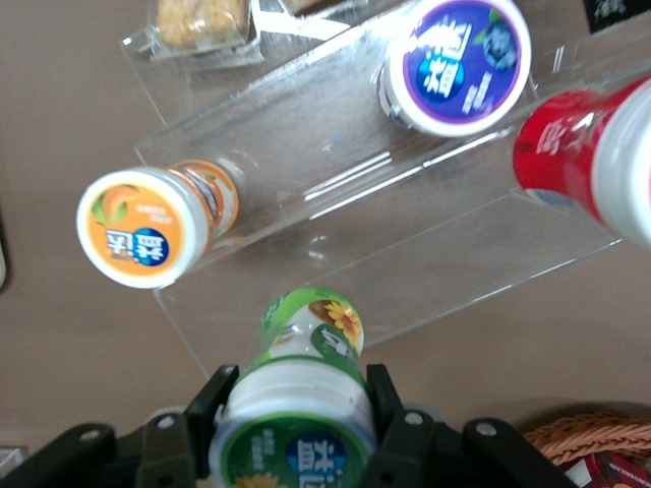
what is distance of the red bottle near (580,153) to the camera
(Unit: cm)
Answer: Approximately 12.4 cm.
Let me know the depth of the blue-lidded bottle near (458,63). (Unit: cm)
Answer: I'd say 14.9 cm.
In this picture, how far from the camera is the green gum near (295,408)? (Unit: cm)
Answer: Estimated at 10.9 cm.
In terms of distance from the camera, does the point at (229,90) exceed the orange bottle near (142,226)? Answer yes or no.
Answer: yes
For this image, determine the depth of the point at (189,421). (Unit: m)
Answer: Its depth is about 0.108 m.
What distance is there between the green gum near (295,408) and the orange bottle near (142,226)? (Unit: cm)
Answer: Just about 11.0 cm.
